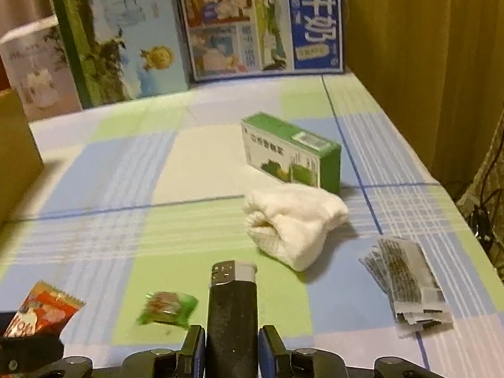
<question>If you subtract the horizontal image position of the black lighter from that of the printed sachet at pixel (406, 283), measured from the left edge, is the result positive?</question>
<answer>yes</answer>
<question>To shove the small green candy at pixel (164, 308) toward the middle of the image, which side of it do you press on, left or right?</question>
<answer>left</answer>
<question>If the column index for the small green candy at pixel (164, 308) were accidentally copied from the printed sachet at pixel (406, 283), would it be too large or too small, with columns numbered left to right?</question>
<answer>too large</answer>
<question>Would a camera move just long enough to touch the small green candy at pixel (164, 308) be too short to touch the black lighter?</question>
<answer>no</answer>
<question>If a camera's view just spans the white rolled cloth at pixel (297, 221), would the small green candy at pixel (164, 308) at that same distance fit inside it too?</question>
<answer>yes</answer>
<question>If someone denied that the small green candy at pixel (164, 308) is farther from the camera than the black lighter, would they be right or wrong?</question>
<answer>wrong</answer>
